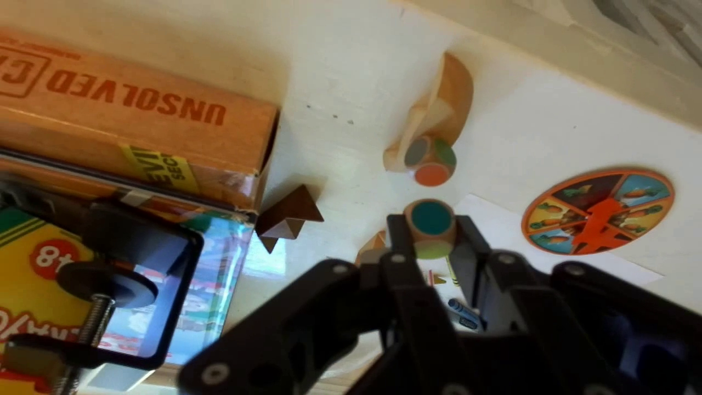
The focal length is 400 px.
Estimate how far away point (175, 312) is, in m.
0.18
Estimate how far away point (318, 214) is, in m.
0.27
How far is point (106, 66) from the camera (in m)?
0.19
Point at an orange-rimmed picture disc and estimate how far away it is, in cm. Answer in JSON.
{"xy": [598, 213], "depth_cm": 26.4}
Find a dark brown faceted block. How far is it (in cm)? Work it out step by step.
Location: (290, 213)
Edge pixels: (258, 236), (315, 201)
Size in pixels = sqrt((315 - 258)^2 + (236 - 201)^2) = 67 px
Actual size ≈ 4.8 cm
Depth = focal length * actual size / size in pixels = 400 * 4.8 / 67 = 28.7 cm
